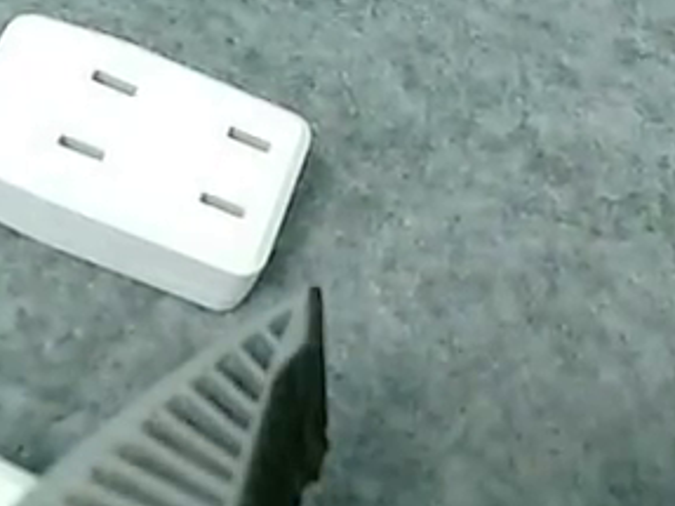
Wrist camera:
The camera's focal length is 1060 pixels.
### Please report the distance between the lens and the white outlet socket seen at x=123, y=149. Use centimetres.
About 16.0 centimetres

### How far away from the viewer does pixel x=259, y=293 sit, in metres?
About 0.177 metres

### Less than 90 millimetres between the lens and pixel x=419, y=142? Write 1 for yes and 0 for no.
0

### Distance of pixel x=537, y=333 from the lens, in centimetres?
About 18.8 centimetres

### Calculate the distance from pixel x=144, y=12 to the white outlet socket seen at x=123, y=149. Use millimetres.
About 43 millimetres

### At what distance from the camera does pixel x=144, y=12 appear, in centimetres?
About 19.3 centimetres

